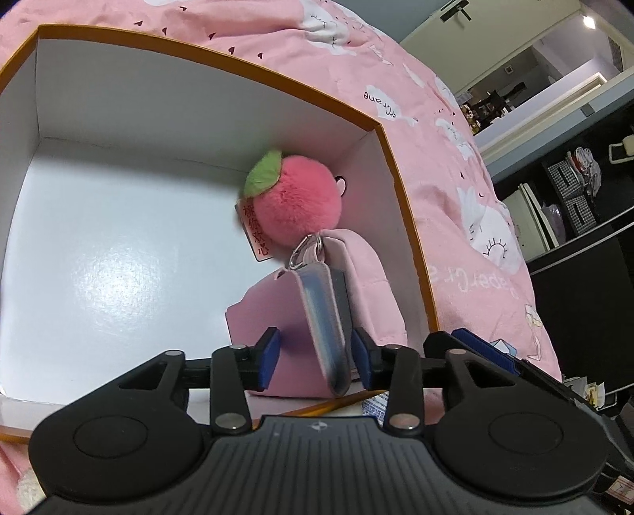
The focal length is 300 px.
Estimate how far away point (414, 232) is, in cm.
21.6
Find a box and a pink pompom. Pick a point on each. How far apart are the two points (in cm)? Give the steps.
Box: pixel (133, 138), depth ≈ 20.0 cm
Pink pompom: pixel (302, 204), depth ≈ 23.7 cm
Gap across the image ≈ 15.7 cm
Depth gap = 23.7 - 20.0 = 3.7 cm
Distance = √(gap across the image² + depth gap²) = √(15.7² + 3.7²) = 16.1 cm
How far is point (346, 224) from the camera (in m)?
0.28
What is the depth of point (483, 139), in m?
2.79
